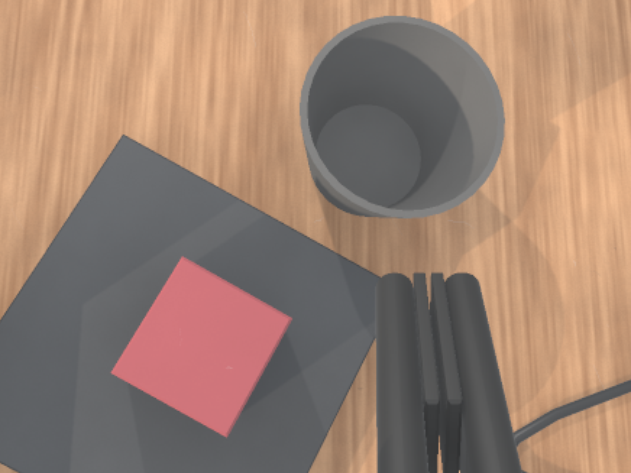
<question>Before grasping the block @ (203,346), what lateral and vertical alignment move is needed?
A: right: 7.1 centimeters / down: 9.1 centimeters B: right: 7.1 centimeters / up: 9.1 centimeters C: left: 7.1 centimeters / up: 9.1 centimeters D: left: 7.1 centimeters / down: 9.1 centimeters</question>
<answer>D: left: 7.1 centimeters / down: 9.1 centimeters</answer>
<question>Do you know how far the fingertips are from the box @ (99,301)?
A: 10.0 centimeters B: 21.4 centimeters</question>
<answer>B: 21.4 centimeters</answer>
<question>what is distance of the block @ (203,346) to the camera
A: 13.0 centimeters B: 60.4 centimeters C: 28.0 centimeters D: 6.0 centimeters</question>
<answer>C: 28.0 centimeters</answer>
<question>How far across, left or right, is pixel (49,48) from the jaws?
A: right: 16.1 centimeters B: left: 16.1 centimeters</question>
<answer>B: left: 16.1 centimeters</answer>
